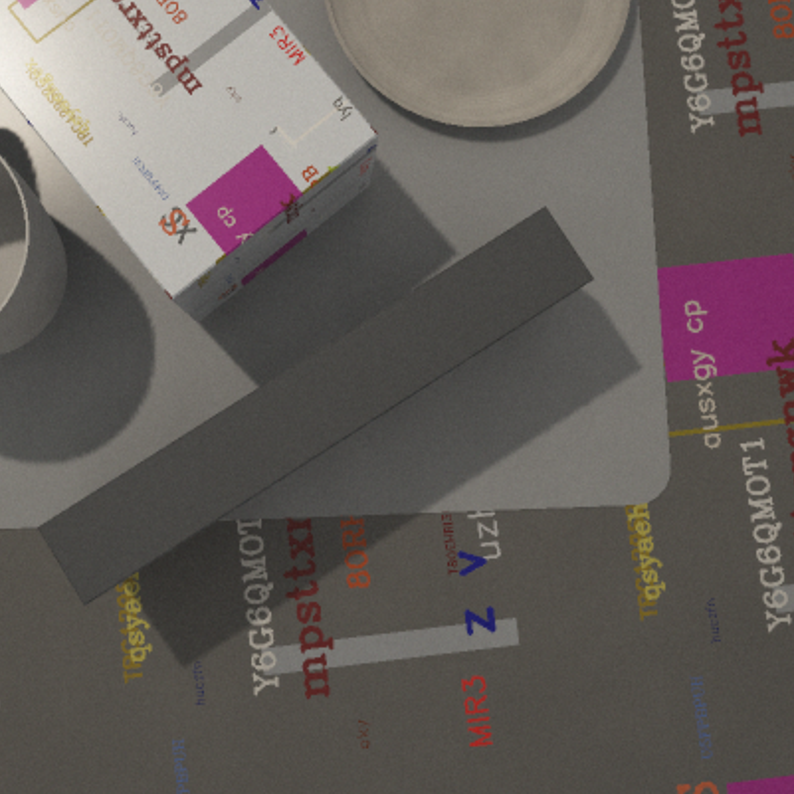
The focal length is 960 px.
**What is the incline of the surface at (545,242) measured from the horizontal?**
approximately 0 degrees

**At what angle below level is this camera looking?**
approximately 85 degrees

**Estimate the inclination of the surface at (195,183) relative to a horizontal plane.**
approximately 0 degrees

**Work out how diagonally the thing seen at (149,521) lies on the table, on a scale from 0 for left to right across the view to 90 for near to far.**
approximately 33 degrees

